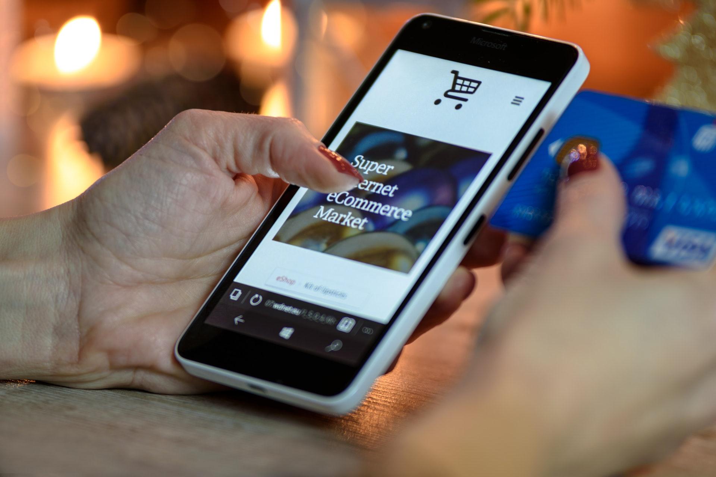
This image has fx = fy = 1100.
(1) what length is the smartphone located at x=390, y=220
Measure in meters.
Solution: 0.130 m
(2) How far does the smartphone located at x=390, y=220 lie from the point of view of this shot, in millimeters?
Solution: 313 mm
